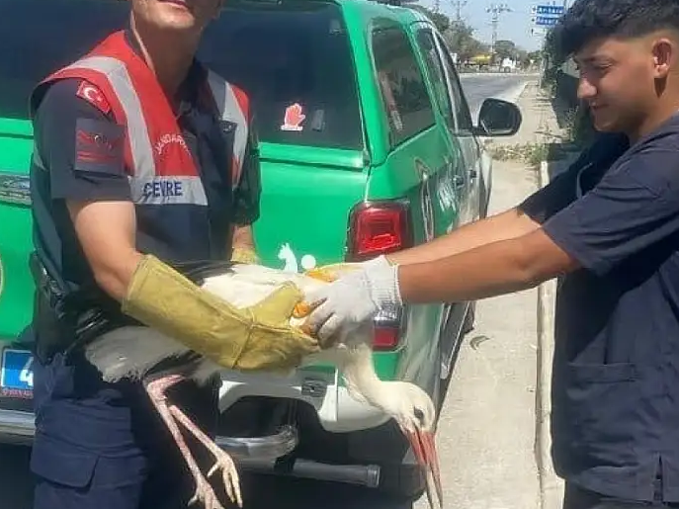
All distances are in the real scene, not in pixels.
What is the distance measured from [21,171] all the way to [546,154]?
1424 cm

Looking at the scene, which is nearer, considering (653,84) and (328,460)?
(653,84)

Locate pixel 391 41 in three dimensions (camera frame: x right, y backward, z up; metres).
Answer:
(0.22, -4.76, 0.90)

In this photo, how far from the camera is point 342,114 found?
385 cm

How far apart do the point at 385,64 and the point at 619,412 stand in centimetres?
235

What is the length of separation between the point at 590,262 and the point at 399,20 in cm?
311

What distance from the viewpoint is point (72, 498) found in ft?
8.57

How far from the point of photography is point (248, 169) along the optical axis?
9.81 feet

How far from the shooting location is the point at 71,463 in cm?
260

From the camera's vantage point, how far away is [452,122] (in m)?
5.89

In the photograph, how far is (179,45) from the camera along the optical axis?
261 centimetres

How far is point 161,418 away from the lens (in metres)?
2.61

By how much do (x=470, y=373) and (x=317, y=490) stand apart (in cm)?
209

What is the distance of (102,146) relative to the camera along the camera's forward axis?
2.36 metres

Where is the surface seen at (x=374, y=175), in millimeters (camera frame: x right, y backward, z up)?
(112, -3636, 255)

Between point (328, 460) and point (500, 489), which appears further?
point (500, 489)

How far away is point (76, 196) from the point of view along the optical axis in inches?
92.5

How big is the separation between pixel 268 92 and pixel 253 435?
47.1 inches

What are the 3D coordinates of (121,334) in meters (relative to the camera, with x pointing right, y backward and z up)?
(-0.49, -2.52, -0.18)

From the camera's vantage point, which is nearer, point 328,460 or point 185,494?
point 185,494

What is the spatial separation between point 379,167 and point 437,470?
126 centimetres

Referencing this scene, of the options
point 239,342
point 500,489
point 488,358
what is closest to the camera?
point 239,342

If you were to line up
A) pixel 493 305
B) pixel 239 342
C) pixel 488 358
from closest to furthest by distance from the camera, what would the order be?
pixel 239 342 → pixel 488 358 → pixel 493 305
